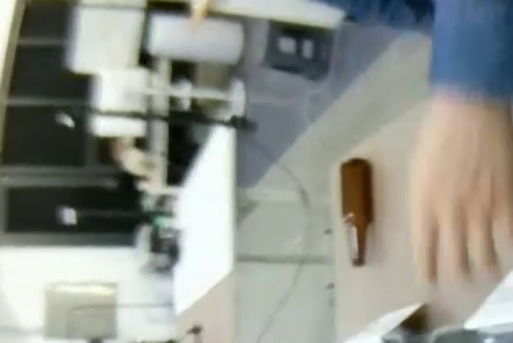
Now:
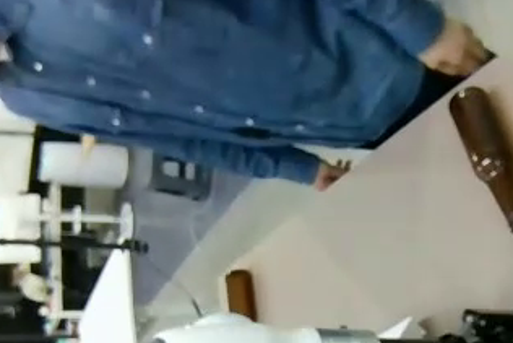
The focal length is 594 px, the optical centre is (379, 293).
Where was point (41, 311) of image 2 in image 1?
[140, 185]
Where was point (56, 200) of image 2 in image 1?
[165, 75]
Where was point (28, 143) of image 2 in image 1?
[138, 18]
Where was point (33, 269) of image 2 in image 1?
[136, 143]
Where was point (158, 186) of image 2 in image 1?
[272, 62]
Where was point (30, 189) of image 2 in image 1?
[137, 63]
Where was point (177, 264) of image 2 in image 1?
[286, 147]
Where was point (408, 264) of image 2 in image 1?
out of view
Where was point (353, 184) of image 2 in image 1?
out of view
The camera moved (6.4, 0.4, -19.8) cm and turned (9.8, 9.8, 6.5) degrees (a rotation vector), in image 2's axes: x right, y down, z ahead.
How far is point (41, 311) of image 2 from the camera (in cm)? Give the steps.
In image 1: (140, 185)
Lens distortion: too large to triangulate
Estimated depth ≈ 516.6 cm
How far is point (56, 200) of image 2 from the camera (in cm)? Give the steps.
In image 1: (165, 75)
Lens distortion: too large to triangulate
Estimated depth ≈ 474.0 cm
